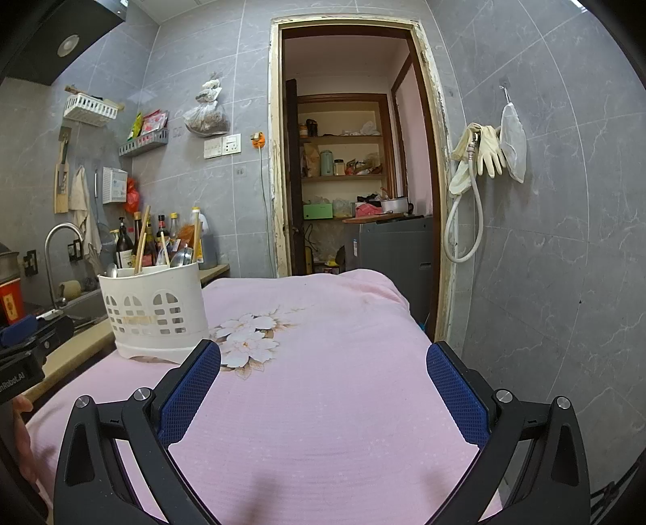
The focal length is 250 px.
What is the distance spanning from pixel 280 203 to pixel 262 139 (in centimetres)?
27.8

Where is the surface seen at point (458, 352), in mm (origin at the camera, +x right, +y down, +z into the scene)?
(685, 410, 1046)

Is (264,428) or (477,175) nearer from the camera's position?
(264,428)

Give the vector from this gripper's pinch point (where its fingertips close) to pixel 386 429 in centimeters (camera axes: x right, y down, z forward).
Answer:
(5.4, 9.7, 4.3)

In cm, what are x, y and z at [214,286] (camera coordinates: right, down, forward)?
(-28.5, 4.4, 62.8)

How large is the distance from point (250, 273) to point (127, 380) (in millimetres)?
796

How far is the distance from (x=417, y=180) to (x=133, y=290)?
72.37 inches

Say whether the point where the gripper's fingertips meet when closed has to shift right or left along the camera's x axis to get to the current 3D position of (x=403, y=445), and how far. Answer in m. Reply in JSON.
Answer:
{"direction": "right", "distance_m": 0.064}

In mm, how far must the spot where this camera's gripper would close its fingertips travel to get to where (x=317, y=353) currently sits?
192

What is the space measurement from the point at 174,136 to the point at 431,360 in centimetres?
125.1

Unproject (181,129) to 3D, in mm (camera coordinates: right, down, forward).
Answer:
(-638, -642, 873)

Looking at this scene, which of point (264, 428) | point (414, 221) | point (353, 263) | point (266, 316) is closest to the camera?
point (264, 428)

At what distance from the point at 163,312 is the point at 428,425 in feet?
1.04

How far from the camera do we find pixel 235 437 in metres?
0.17

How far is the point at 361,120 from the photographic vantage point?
2.07 meters

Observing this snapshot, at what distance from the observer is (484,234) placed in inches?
33.36

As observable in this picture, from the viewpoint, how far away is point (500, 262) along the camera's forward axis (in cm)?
75.0

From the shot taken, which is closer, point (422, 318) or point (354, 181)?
point (422, 318)

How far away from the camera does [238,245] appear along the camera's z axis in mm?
984

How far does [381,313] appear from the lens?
16.08 inches

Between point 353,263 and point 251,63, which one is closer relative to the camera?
point 251,63

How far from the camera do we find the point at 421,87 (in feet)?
2.94

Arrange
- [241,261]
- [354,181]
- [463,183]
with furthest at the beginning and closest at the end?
[354,181] → [241,261] → [463,183]

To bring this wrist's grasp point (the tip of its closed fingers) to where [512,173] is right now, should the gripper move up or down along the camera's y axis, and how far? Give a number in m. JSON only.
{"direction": "up", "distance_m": 0.330}

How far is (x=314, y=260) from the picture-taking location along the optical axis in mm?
2284

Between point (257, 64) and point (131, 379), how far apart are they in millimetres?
1218

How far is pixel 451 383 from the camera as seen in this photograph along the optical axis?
3.16 inches
